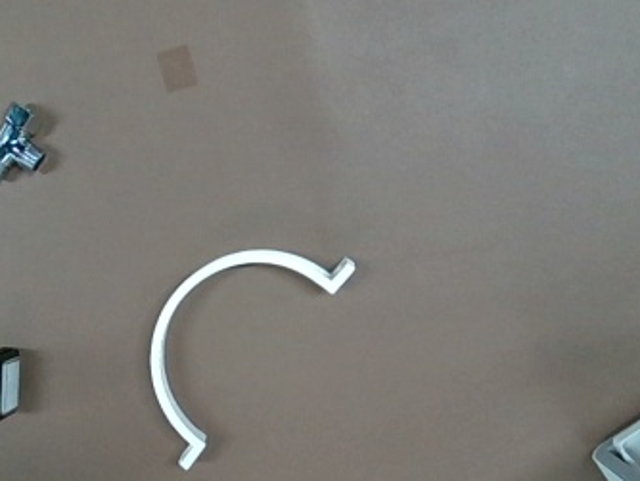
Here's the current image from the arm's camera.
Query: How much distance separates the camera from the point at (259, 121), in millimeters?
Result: 550
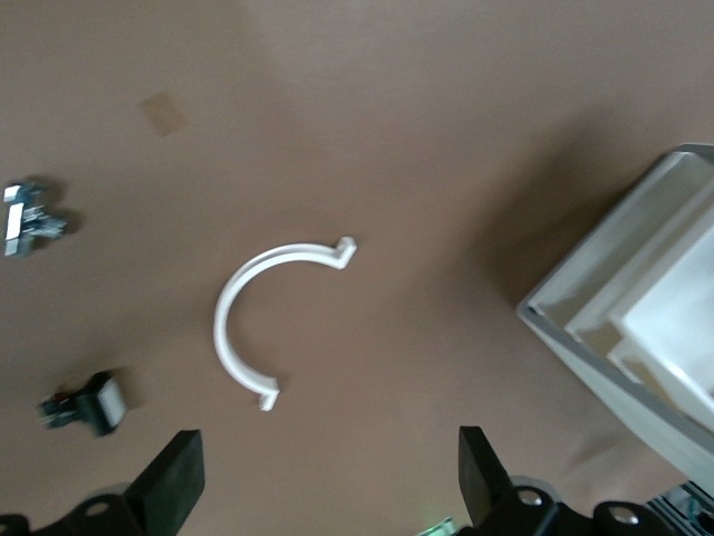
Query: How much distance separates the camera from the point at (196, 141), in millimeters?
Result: 359
